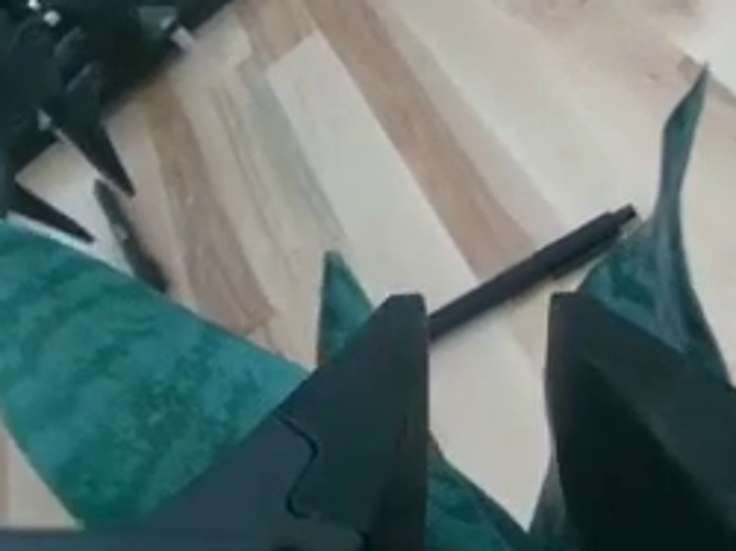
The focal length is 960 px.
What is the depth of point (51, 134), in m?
0.686
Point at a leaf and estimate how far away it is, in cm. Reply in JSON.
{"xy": [133, 390], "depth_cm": 16.8}
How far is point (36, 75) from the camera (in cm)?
41.6
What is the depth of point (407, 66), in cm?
52.9
